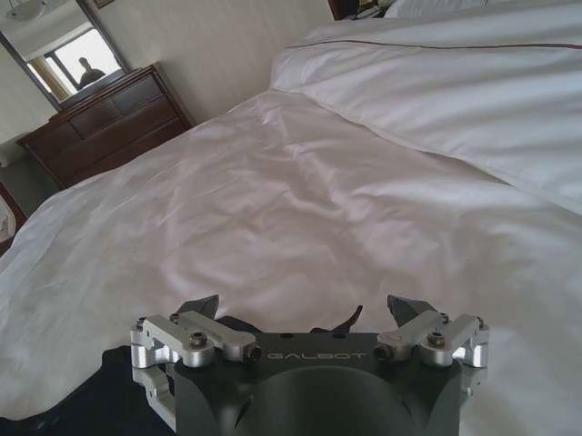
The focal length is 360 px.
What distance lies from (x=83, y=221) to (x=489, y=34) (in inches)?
40.85

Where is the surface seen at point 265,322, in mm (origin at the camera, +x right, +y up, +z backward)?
(-24, -119, -413)

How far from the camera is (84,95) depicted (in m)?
2.88

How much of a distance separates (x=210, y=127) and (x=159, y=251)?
2.540 feet

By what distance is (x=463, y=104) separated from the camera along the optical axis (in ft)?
1.49

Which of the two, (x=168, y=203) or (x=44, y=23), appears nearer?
(x=168, y=203)

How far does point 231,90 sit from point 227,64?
0.701 ft

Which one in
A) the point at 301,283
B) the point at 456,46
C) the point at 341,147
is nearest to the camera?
the point at 301,283

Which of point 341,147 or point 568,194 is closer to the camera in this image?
point 568,194

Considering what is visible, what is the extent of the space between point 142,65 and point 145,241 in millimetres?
2777

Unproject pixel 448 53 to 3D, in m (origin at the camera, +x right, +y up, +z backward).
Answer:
(0.246, 0.255, -0.535)

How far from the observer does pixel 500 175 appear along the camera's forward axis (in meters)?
0.39

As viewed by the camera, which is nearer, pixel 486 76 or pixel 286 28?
pixel 486 76

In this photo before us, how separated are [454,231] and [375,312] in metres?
0.13

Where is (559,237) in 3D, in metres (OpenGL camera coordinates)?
(0.242, -0.015, -0.313)

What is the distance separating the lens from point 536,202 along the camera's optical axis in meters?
0.36

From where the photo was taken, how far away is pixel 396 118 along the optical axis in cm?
57.1

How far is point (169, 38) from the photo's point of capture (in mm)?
2922

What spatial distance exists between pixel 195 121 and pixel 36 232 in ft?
7.33

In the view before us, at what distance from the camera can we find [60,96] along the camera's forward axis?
9.406 ft

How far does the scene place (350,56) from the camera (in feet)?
2.65

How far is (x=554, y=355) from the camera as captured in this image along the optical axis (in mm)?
241

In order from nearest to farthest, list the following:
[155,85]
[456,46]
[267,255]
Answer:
[267,255] < [456,46] < [155,85]
